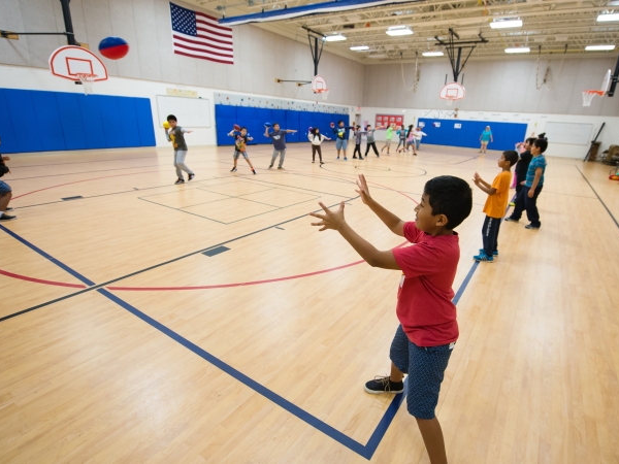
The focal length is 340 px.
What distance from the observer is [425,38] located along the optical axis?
19715 mm

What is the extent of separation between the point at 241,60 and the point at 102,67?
857cm

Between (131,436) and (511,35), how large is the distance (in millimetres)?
23177

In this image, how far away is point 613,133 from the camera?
63.2 feet

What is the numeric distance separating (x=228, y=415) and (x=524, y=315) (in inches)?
115

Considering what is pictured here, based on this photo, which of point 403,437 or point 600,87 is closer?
point 403,437

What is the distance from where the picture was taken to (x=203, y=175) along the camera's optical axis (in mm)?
10406

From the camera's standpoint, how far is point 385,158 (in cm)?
1666

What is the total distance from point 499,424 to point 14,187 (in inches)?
408

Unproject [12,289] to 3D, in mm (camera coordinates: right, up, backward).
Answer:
(-3001, -587, -3865)

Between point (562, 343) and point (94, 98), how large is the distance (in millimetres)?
16903

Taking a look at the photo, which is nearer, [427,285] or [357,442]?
[427,285]

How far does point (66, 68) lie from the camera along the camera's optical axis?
11.9 meters

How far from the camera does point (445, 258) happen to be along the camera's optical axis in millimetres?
1455

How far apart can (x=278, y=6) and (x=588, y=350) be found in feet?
59.4

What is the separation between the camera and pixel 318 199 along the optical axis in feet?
26.1

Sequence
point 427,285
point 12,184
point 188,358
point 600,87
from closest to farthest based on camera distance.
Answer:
point 427,285 → point 188,358 → point 12,184 → point 600,87

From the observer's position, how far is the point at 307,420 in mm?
2166

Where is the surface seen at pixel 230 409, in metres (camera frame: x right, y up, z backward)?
(-0.49, -1.14, -2.26)

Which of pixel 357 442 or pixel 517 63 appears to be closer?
pixel 357 442

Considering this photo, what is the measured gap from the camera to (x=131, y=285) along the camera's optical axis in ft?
12.9

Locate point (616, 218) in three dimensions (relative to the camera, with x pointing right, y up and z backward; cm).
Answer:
(688, 31, -700)

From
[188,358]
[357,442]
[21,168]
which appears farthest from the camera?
[21,168]
